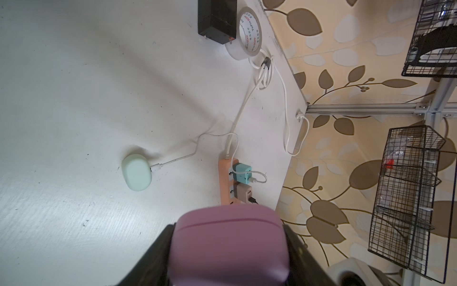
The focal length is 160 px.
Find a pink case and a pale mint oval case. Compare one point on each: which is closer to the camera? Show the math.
Pink case: pixel (229, 248), depth ≈ 6.5 cm
Pale mint oval case: pixel (137, 173), depth ≈ 26.5 cm
Comparison: 6.5 < 26.5
Closer to the camera: pink case
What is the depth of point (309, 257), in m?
0.068
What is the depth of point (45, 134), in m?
0.206
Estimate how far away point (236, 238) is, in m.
0.067
